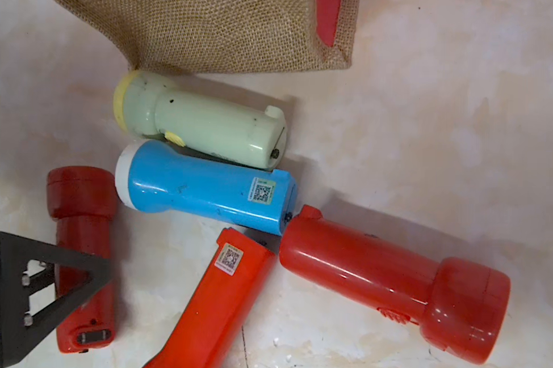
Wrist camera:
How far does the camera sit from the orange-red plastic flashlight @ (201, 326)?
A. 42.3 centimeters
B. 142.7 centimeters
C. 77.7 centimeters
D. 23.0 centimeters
D.

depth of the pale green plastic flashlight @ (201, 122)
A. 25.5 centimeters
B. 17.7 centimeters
A.

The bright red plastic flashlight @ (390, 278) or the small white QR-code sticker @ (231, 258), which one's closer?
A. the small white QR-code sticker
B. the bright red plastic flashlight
B.

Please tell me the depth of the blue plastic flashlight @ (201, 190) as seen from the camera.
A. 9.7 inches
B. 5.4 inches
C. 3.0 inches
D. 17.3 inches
A.

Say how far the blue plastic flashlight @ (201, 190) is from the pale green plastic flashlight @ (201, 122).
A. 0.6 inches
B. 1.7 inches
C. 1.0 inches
B.

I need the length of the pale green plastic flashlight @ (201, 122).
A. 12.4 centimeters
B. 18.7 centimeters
A.

